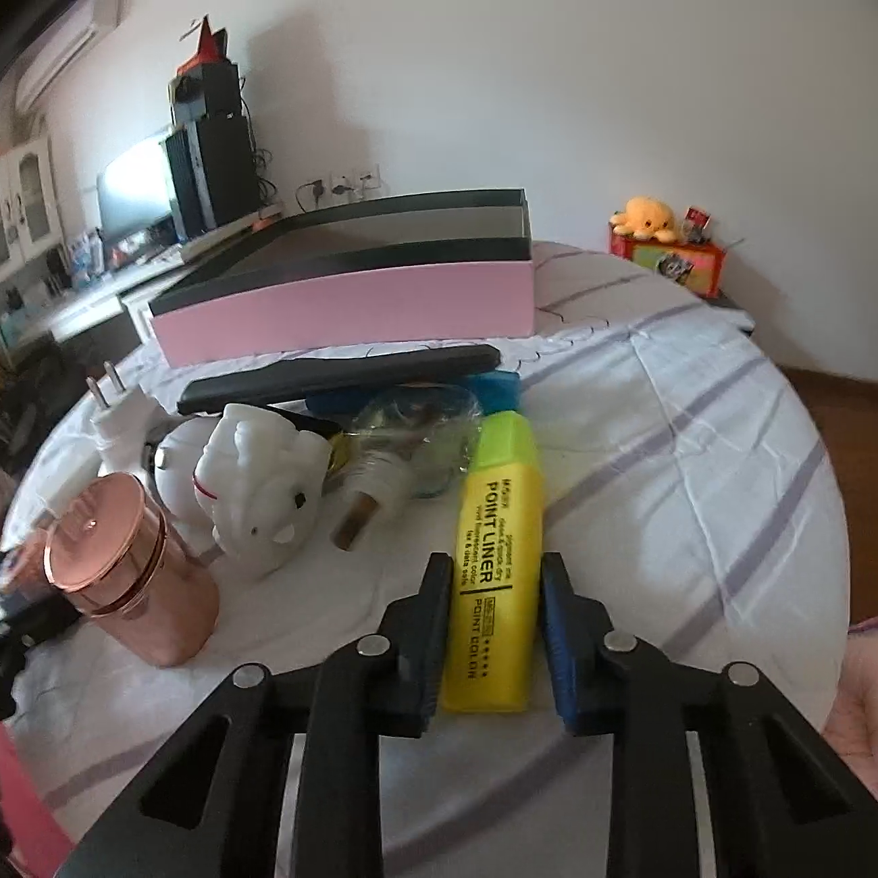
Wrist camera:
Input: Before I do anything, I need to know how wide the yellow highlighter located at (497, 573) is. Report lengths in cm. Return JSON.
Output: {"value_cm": 2.3}
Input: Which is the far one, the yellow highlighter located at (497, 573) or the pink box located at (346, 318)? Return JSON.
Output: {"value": "pink box"}
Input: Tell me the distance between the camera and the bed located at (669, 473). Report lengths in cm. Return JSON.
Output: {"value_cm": 14.5}
